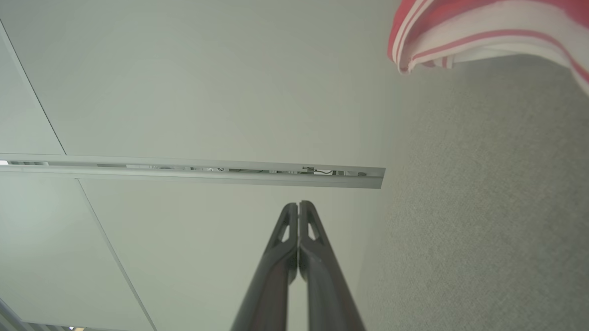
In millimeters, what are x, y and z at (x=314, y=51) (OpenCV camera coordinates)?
(35, -201, 434)

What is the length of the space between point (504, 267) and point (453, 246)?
54mm

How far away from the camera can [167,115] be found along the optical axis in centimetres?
46.6

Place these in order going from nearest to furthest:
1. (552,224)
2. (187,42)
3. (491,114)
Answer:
(552,224), (491,114), (187,42)

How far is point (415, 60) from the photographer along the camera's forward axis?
0.18m

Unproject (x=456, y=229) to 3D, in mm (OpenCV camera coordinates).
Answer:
(137, 54, 206)

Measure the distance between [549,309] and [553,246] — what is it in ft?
0.11

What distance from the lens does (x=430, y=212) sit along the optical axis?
0.25 meters

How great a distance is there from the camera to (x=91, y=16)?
0.39 meters

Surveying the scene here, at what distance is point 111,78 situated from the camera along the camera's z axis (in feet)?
1.42

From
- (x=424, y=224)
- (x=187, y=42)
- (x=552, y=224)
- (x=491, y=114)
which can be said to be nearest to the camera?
(x=552, y=224)

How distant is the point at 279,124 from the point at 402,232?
285 mm

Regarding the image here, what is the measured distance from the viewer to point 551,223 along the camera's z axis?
0.12 m

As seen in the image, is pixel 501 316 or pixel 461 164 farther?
pixel 461 164

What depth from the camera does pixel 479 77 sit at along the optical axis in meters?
0.19

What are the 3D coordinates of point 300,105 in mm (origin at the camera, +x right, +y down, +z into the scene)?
(11, -112, 462)

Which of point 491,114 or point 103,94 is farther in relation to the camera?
point 103,94

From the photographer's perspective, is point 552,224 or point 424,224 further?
point 424,224

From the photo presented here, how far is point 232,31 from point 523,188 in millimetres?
439

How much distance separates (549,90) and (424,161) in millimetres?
146

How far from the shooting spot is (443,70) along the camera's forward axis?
0.787 ft

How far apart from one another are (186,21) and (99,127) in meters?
0.28

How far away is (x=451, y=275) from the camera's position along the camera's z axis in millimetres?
209
